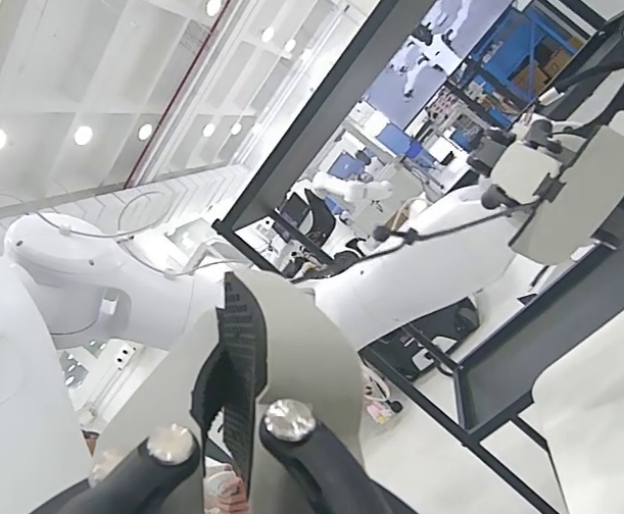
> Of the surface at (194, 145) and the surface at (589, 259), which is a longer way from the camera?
The more distant is the surface at (194, 145).
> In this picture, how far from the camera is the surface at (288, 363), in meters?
0.087m or so.
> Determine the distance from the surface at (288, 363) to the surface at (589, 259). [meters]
About 1.136m.
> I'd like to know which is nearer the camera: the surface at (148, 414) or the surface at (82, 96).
The surface at (148, 414) is nearer.
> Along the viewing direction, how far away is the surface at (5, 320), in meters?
It's 0.316m away.
